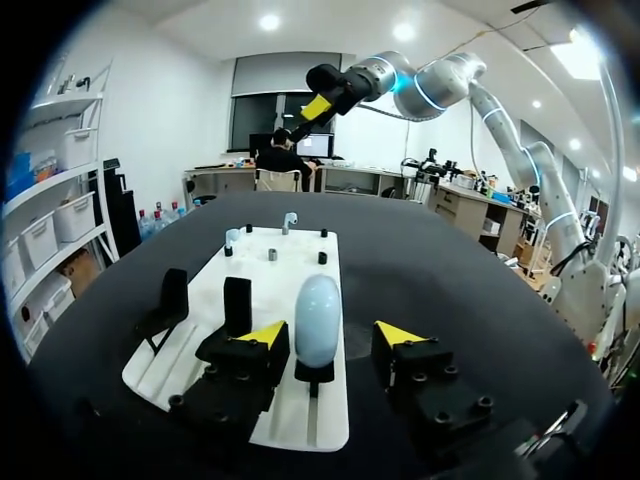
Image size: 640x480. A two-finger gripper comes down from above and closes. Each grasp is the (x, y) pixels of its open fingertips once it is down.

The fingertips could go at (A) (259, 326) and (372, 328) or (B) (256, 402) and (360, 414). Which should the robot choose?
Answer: A

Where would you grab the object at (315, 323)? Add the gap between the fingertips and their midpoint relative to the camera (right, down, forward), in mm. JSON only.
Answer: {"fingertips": [[275, 334], [357, 343]], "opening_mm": 45, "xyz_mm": [-7, 51, 104]}

